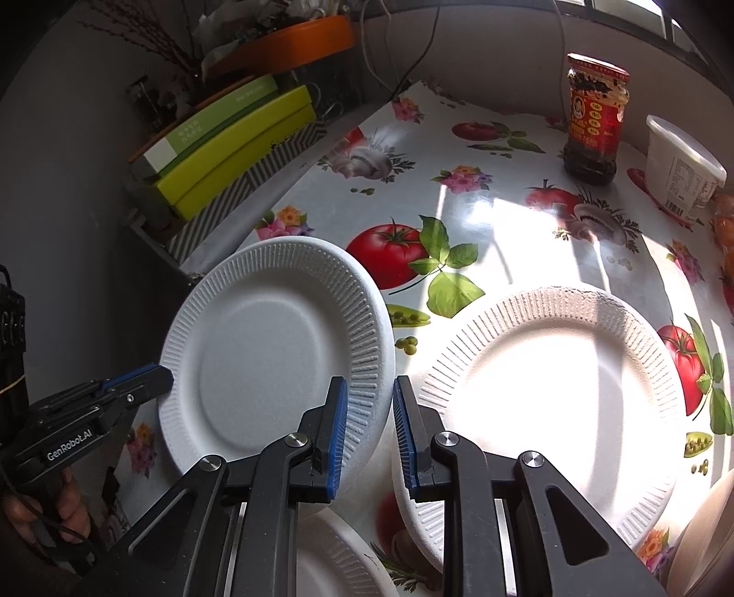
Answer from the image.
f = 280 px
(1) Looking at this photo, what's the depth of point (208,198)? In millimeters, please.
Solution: 312
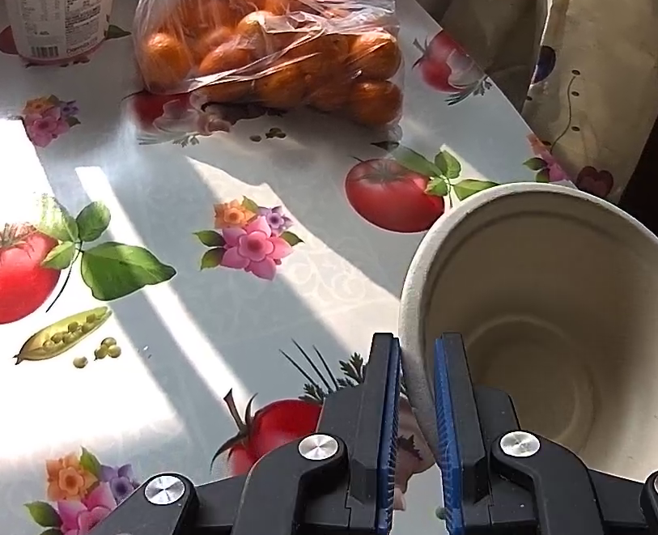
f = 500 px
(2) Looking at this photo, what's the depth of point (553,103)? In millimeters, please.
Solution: 458
